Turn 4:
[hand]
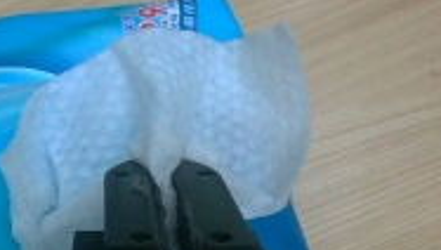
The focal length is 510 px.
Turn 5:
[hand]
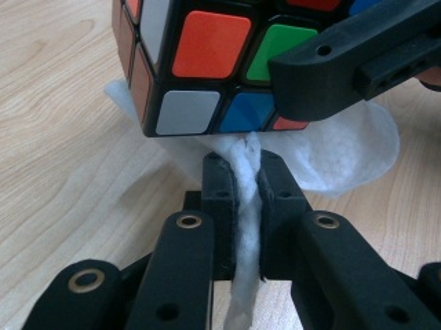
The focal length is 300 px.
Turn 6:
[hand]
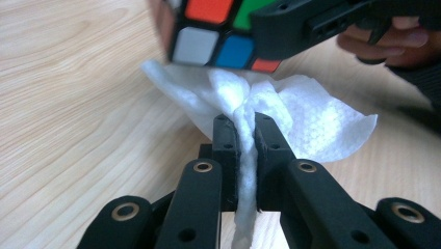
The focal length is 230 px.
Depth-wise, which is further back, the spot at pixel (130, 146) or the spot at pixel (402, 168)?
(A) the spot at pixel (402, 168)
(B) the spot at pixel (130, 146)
(A) the spot at pixel (402, 168)
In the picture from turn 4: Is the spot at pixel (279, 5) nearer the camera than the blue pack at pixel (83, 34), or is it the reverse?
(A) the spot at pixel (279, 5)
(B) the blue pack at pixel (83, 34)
(B) the blue pack at pixel (83, 34)
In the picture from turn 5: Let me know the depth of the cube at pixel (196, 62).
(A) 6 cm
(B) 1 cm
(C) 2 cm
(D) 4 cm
(A) 6 cm
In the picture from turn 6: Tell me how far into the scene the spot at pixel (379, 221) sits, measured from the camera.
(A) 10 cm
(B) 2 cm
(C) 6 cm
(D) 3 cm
(C) 6 cm
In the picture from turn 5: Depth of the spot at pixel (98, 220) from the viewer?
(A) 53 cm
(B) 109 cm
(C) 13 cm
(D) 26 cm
(C) 13 cm
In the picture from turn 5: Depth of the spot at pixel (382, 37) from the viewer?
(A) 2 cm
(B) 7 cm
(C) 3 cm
(B) 7 cm
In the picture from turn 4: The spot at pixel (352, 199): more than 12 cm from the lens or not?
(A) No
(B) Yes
(B) Yes
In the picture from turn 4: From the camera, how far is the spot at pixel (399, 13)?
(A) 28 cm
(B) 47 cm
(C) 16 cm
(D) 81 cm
(A) 28 cm
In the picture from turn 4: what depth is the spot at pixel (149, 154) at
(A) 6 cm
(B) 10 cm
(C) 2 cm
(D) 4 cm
(B) 10 cm
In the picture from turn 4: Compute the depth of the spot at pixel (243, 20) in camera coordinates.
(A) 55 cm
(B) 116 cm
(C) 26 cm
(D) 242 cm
(C) 26 cm
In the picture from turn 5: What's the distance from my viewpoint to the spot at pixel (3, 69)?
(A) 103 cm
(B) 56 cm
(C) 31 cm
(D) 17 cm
(D) 17 cm
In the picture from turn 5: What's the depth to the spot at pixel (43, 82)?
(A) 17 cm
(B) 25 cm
(A) 17 cm
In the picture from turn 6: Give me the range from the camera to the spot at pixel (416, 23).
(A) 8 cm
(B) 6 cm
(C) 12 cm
(C) 12 cm
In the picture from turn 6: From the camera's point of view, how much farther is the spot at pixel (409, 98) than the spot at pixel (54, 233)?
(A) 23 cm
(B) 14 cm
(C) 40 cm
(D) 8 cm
(B) 14 cm
